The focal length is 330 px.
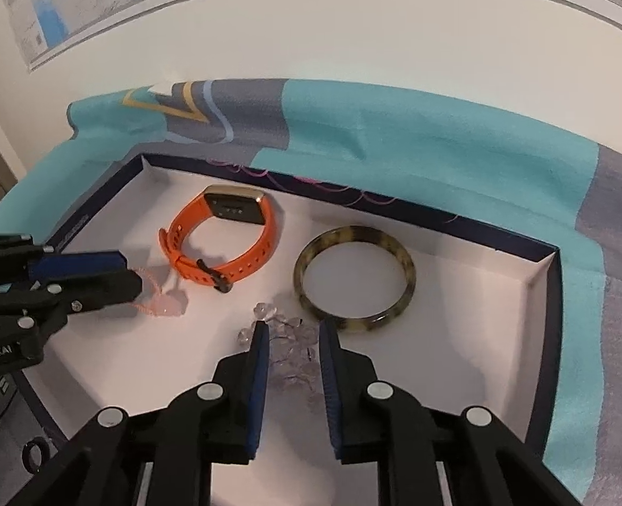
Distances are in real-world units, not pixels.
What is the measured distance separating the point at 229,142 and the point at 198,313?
0.20 m

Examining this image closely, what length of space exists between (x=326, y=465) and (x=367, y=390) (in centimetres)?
6.4

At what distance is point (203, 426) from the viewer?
0.06 metres

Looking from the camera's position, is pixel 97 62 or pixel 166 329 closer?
pixel 166 329

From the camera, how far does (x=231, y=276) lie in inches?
6.65

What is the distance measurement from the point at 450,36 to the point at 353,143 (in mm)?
117

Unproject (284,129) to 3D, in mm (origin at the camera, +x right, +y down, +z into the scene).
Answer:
(-22, -109, 272)

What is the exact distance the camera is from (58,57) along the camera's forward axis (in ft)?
1.15

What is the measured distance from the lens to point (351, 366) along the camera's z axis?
8.9 cm

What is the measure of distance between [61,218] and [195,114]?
0.576 ft

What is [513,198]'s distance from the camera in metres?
0.21

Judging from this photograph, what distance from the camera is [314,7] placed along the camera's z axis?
0.648 feet

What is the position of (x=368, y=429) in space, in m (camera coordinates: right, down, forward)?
(0.014, 0.041, 0.068)

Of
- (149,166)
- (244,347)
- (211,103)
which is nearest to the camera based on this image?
(244,347)

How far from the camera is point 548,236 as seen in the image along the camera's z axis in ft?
0.54

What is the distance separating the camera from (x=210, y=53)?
26.6cm

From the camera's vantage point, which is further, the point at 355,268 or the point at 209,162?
the point at 209,162

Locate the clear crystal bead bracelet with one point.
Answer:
[290,349]

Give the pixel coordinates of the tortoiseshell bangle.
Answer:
(355, 278)
